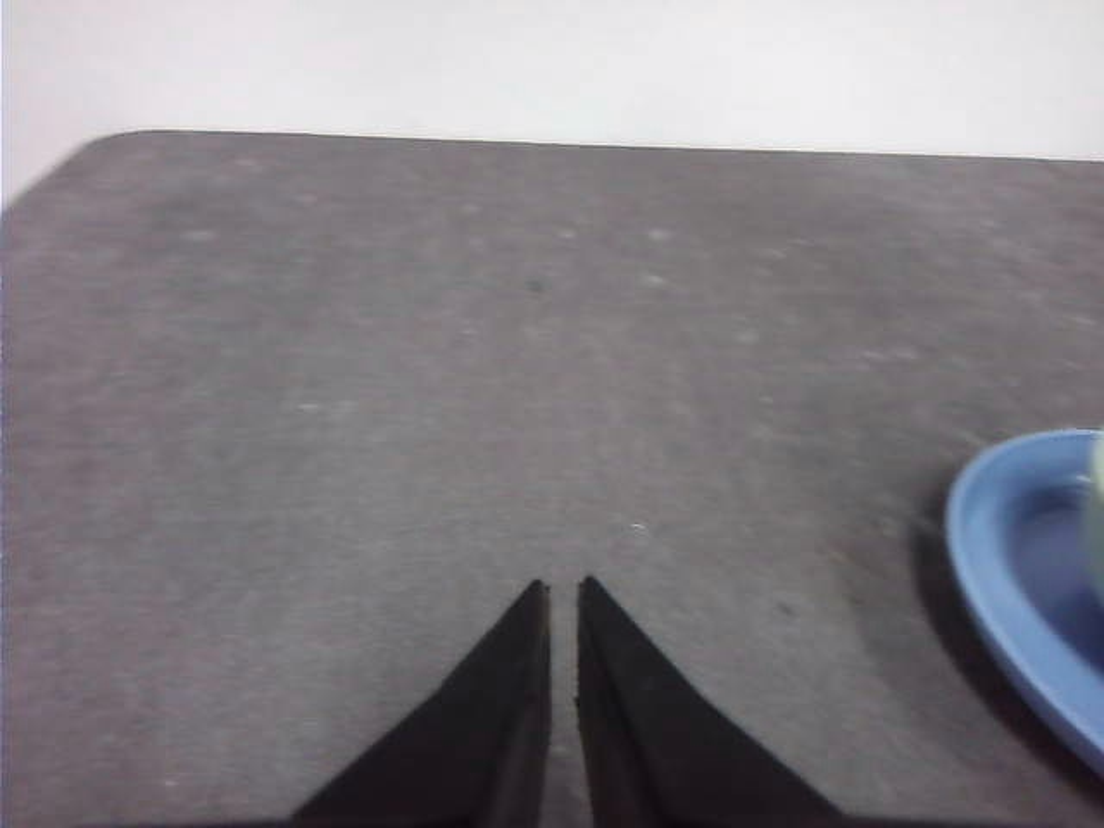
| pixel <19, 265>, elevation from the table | 0mm |
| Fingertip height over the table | 124mm |
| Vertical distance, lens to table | 219mm |
